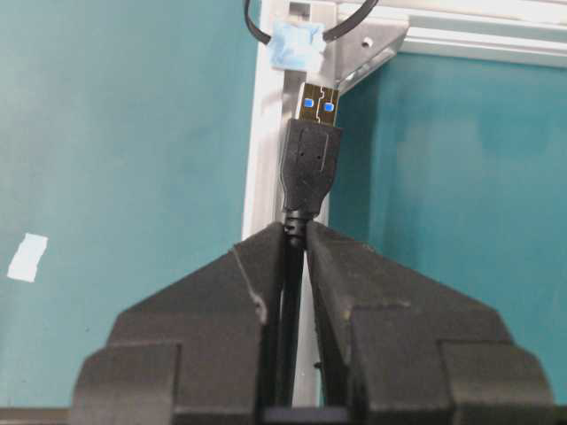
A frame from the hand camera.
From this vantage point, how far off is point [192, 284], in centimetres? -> Approx. 9.5 centimetres
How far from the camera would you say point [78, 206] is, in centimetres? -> Approx. 22.2 centimetres
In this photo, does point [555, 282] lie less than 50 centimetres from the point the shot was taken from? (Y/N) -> Y
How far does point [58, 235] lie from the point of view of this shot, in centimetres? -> Approx. 21.9 centimetres
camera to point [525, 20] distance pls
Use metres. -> Approx. 0.221 metres
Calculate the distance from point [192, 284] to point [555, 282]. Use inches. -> Approx. 7.1 inches
